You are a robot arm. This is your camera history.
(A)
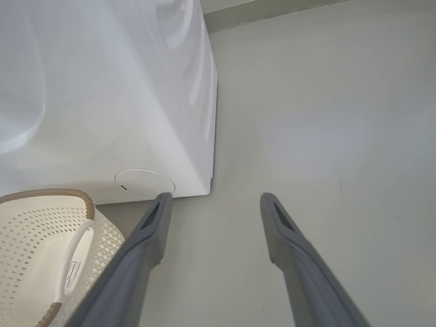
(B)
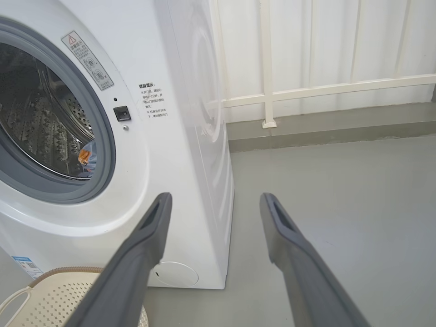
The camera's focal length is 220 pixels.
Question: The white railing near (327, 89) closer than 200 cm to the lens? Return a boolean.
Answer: true

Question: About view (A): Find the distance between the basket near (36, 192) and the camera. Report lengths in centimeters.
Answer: ~37.8 cm

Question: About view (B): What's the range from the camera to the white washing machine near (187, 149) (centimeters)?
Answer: ~32.8 cm

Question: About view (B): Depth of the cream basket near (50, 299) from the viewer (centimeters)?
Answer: ~49.2 cm

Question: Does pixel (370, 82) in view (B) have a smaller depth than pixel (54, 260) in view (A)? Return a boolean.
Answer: false

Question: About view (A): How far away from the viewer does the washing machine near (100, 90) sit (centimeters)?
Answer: ~23.2 cm

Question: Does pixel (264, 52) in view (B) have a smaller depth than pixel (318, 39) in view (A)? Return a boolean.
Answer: false

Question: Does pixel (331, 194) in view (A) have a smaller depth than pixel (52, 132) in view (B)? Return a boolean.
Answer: true

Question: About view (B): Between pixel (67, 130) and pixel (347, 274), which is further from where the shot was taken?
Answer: pixel (67, 130)

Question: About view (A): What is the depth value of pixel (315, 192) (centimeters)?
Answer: ~40.1 cm

